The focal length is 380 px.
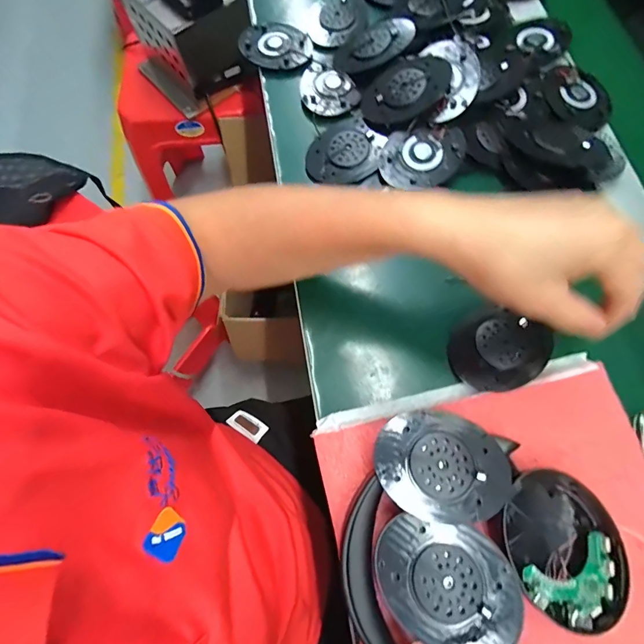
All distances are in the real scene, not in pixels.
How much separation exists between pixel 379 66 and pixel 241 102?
499 mm

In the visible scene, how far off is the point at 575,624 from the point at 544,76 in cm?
47.7

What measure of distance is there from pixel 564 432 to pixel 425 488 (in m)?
0.13

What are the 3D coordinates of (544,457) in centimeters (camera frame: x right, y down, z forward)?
(16.6, 10.1, 28.3)

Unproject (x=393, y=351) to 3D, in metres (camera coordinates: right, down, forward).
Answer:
(0.084, 0.035, 0.447)

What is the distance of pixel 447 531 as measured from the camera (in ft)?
0.79

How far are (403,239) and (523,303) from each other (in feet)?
0.25

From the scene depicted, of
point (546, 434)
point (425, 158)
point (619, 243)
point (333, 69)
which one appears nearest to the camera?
point (619, 243)

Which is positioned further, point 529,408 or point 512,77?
point 512,77

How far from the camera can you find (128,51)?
2.633 ft

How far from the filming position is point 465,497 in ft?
0.80

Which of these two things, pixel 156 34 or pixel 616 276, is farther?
pixel 156 34

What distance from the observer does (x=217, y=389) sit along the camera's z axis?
1023 mm

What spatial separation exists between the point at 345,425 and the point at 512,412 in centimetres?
12.8

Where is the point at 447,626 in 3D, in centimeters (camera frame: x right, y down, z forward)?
(7.5, 18.2, 22.6)

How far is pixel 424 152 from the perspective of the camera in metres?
0.36

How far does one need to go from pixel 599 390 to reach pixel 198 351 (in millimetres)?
826

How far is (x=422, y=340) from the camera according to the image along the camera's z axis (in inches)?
17.11

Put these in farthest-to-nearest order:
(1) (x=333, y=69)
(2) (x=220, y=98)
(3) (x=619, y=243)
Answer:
(2) (x=220, y=98) → (1) (x=333, y=69) → (3) (x=619, y=243)

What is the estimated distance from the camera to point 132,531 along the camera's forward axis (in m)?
0.20

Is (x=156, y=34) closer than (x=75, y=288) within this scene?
No

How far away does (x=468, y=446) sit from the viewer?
255 millimetres

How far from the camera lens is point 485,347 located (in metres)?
0.31
